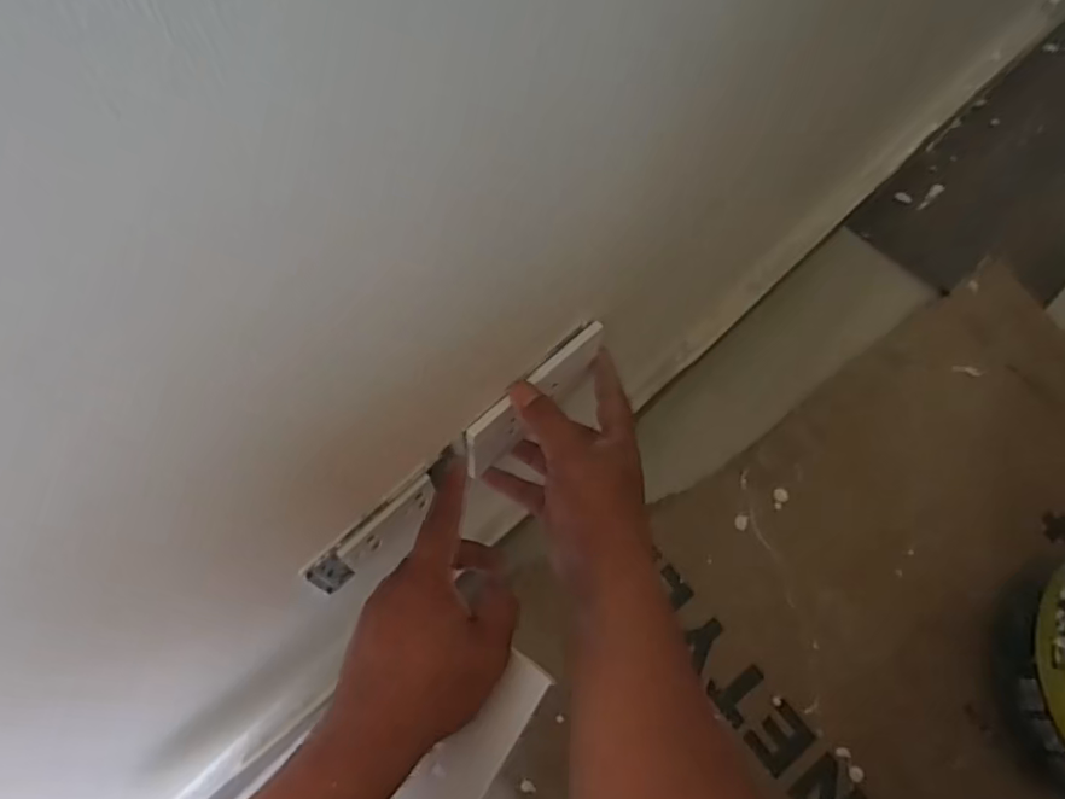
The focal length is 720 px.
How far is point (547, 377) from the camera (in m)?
0.484
